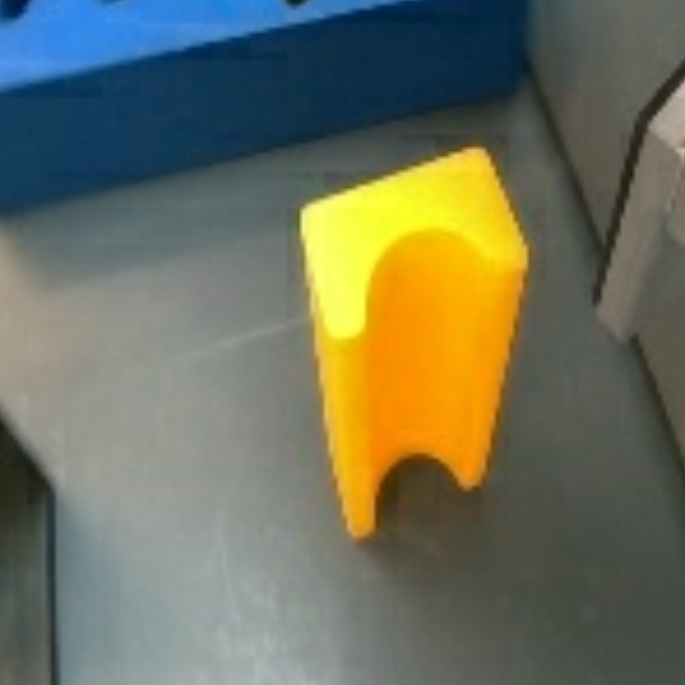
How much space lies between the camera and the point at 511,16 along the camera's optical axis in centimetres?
28.4

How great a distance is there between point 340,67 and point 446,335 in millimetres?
124

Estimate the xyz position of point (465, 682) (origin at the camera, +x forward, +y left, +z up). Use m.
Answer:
(0.225, -0.038, -0.078)

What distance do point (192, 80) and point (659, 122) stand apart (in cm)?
20.9

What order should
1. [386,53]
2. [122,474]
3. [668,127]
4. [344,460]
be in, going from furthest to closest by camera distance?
1. [386,53]
2. [122,474]
3. [344,460]
4. [668,127]

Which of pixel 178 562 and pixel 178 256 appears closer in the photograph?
pixel 178 562

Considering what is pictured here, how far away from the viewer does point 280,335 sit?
0.275m

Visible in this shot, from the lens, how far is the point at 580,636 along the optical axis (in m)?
0.227

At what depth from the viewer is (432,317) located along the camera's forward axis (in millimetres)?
193

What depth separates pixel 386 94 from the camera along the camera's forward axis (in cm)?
30.1

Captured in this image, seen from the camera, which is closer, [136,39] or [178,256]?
[136,39]

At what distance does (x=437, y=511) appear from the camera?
246mm

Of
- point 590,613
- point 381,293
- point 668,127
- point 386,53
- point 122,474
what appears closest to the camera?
point 668,127

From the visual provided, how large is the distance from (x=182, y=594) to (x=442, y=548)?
0.273 feet

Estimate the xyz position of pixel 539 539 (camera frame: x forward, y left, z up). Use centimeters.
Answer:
(24.0, -6.5, -4.9)

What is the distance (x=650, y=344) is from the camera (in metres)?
0.250

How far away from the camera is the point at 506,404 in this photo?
25.9 centimetres

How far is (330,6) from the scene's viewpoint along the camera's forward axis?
26.9 cm

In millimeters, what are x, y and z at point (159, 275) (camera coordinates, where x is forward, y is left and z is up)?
(289, 70, 20)

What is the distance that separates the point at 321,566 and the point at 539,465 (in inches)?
3.07

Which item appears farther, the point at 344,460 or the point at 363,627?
the point at 363,627

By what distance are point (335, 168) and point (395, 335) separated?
12.2cm

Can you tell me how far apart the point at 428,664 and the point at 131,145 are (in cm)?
18.4
